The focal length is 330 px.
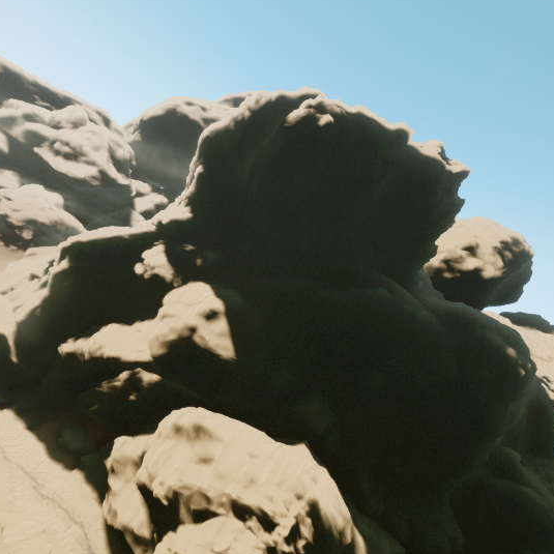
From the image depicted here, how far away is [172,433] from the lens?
73.3 ft

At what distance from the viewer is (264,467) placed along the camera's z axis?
881 inches

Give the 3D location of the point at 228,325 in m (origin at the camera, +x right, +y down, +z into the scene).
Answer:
(-4.78, 4.75, 32.31)

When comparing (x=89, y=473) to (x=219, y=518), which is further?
(x=89, y=473)

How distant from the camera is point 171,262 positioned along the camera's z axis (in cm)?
3664

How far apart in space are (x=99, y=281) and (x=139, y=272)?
493cm

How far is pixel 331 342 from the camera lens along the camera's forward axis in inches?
1420

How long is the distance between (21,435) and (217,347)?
64.8ft

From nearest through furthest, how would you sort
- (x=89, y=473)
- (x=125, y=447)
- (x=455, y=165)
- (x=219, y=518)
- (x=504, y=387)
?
(x=219, y=518) < (x=125, y=447) < (x=89, y=473) < (x=504, y=387) < (x=455, y=165)

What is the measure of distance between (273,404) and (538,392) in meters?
39.5

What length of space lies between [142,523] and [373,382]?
74.1 feet

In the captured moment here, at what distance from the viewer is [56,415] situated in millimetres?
32882

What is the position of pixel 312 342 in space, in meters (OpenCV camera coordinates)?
(3.81, 7.08, 35.99)

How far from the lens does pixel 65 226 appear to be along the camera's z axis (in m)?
67.9

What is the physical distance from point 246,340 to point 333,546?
17258 mm

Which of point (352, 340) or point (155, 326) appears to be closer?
point (155, 326)

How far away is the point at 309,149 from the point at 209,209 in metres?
13.8

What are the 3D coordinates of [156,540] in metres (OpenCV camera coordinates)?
(-6.90, 15.09, 18.66)

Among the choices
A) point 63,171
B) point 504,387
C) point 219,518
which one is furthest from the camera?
point 63,171

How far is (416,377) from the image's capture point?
31616 mm

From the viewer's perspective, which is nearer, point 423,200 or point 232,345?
point 232,345

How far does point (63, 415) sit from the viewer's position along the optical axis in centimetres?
3311

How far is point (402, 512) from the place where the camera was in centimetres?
2947
